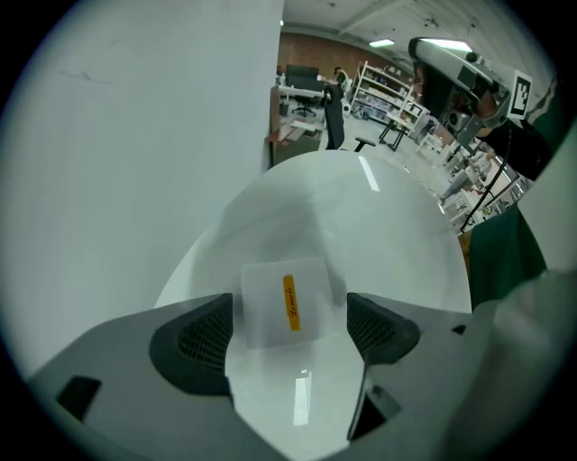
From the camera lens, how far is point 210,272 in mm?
101

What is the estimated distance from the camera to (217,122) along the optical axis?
0.260m

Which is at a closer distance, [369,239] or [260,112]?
[369,239]

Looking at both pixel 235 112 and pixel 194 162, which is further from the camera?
pixel 235 112

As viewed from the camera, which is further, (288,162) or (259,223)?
(288,162)

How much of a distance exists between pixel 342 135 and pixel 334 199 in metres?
1.504

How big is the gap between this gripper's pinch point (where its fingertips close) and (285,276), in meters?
0.023

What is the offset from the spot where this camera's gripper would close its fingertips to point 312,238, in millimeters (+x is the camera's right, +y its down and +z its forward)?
(13, -45, 20)

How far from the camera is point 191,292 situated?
9.2 cm

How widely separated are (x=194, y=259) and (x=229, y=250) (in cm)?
3.4

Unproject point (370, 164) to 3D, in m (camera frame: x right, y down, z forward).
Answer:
(0.147, -0.120, 0.215)

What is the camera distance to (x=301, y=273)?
0.104 meters

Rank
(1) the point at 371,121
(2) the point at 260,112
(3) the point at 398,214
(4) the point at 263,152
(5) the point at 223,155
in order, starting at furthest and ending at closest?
(1) the point at 371,121, (4) the point at 263,152, (2) the point at 260,112, (5) the point at 223,155, (3) the point at 398,214

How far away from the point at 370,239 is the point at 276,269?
10.8cm

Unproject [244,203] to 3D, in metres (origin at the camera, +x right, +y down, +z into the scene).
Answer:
(-0.049, -0.028, 0.139)

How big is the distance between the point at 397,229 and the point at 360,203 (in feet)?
0.201

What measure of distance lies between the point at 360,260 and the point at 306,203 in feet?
0.269

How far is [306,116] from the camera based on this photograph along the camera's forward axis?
110.85 inches

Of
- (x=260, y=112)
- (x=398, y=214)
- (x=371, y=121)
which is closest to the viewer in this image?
(x=398, y=214)

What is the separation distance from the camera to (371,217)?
0.155m

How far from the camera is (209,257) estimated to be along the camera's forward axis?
107 mm

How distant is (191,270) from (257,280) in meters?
0.061

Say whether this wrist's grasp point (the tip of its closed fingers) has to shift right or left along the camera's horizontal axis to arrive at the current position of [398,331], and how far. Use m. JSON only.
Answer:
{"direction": "right", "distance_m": 0.034}

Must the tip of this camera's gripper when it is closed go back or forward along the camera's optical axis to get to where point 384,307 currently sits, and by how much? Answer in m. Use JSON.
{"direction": "back", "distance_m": 0.055}

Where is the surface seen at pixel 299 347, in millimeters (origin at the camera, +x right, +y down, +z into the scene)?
(6, 87, 82)

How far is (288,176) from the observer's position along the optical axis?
0.167m

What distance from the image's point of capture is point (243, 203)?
0.138m
